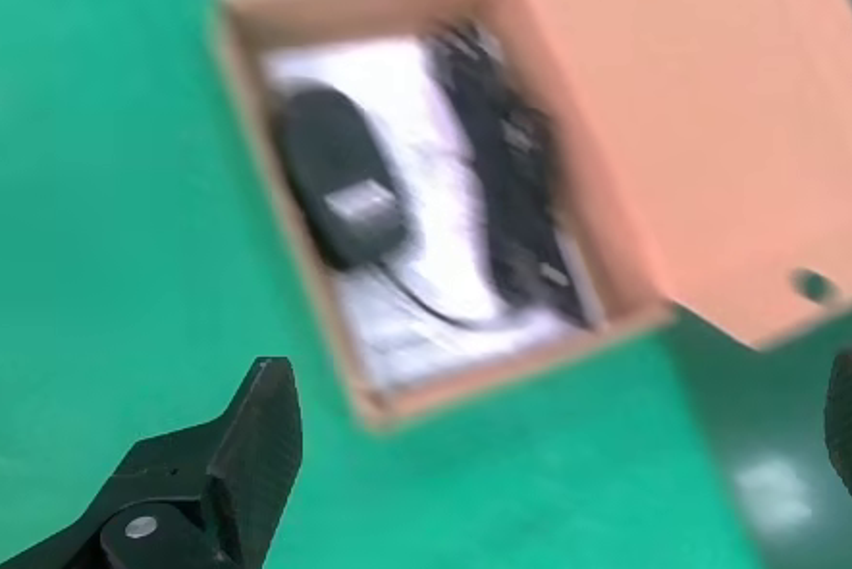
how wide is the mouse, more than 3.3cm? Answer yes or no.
yes
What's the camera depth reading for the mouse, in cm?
46cm
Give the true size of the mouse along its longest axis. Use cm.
11cm
